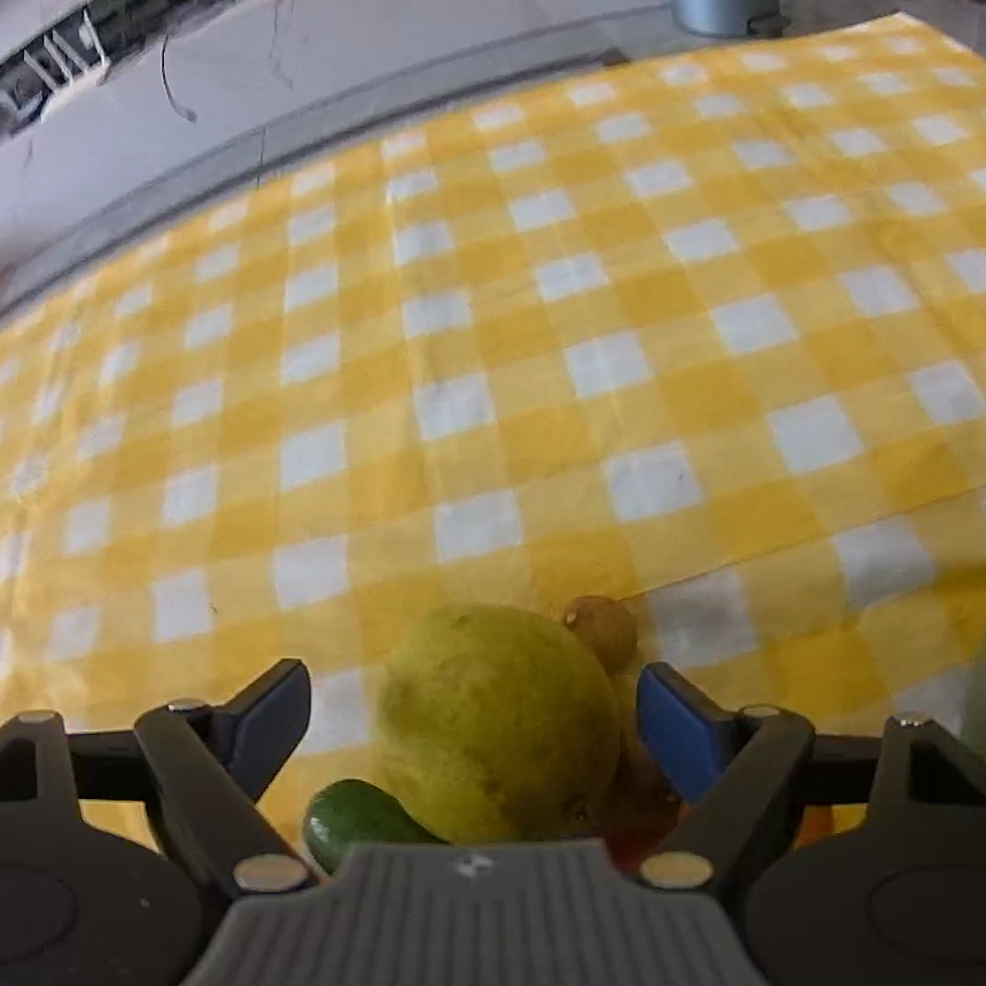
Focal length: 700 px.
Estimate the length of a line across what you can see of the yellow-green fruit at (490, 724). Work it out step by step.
True span ≈ 5.7 cm
Edge pixels: (376, 724), (619, 724)
Span in the image = 619 - 376 = 243 px
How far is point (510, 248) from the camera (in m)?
0.313
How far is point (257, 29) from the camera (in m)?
1.191
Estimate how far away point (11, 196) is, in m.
1.349
